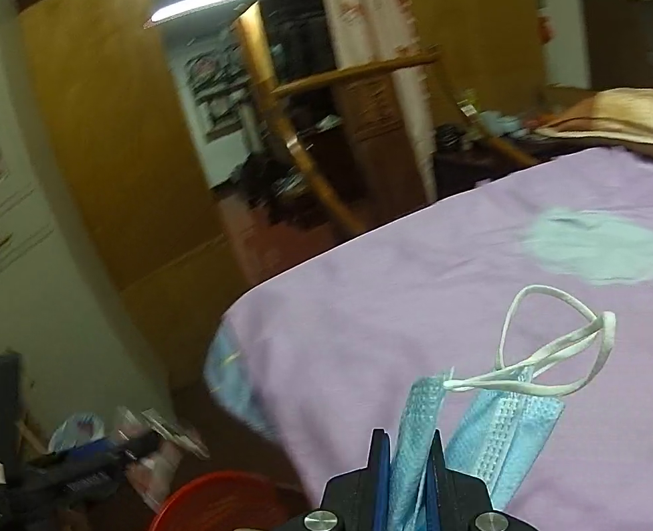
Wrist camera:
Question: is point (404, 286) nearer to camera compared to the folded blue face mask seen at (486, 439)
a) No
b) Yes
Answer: a

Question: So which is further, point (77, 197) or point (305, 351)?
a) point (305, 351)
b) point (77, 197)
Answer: b

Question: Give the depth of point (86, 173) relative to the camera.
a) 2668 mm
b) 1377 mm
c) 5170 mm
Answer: b

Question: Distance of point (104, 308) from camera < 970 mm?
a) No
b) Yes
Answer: a

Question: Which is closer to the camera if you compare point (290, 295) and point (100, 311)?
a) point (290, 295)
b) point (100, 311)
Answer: a

